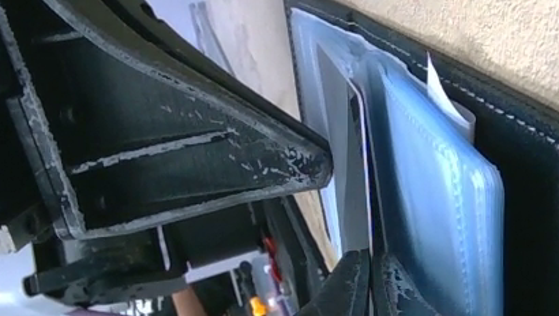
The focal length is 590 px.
How far away does the spot at pixel (186,91) sit from the point where this was shot? Give it in cm.
=> Approximately 18.7 centimeters
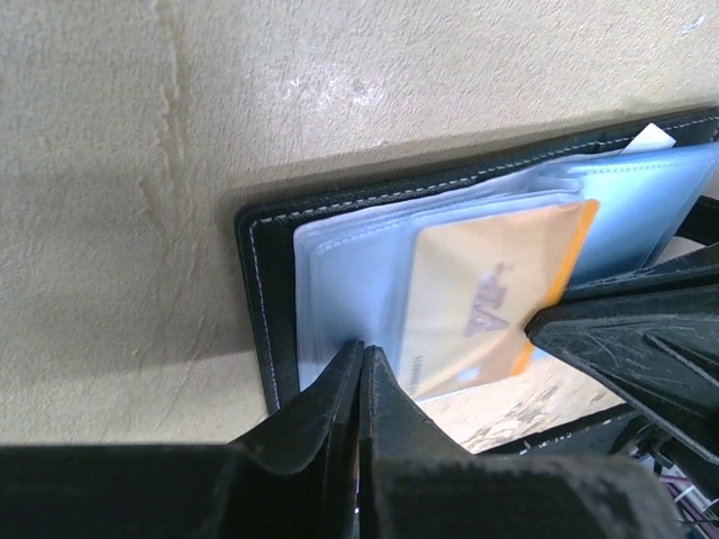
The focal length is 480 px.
How far away does the spot at pixel (520,48) sit from the point where this was shot? Give it in cm.
=> Approximately 10.9 centimeters
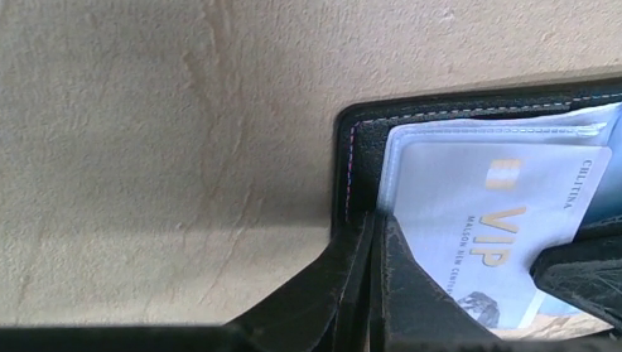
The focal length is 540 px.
How far away does the spot at pixel (482,239) sit from the point where this was shot? Give it in cm.
=> Approximately 15.5 centimeters
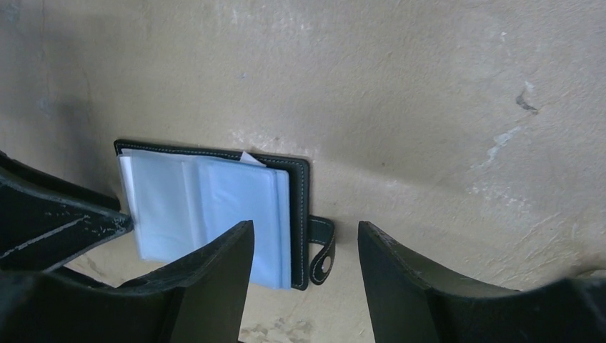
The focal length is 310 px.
How far away does the spot at pixel (289,67) sit from the point where this was shot? Give it in cm.
=> Approximately 18.0 centimeters
